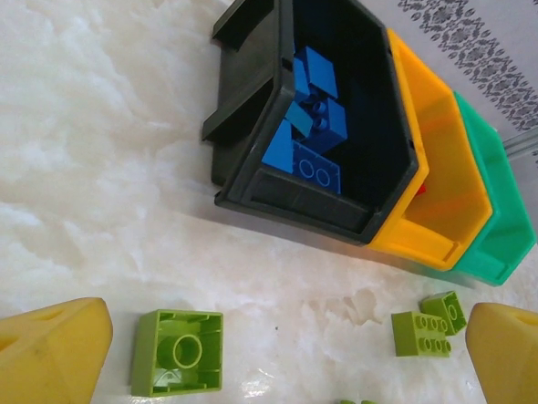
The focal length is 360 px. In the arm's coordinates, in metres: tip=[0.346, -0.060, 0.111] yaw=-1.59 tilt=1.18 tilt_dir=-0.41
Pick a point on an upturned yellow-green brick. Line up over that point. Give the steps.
Upturned yellow-green brick: at (178, 351)
Spot straight below the gripper: (153, 350)
Gap right in the image: about 0.013 m
Gap up in the image: about 0.000 m
Image right, in the arm's axes = (cos(yaw), sin(yaw)) = (cos(-1.59), sin(-1.59)) = (-0.019, -1.000)
Image up, in the arm's axes = (-sin(yaw), cos(yaw)) = (1.000, -0.019)
Move = gap right * image right + gap up * image up = 0.013 * (-0.019, -1.000) + 0.000 * (1.000, -0.019) = (0.000, -0.013) m
Target = tip + move = (0.346, -0.060) + (0.000, -0.013) = (0.346, -0.073) m
Distance to move = sqrt(0.000^2 + (-0.013)^2) = 0.013 m
Lined up to begin with (within 0.02 m)? 0.013 < 0.02, so yes
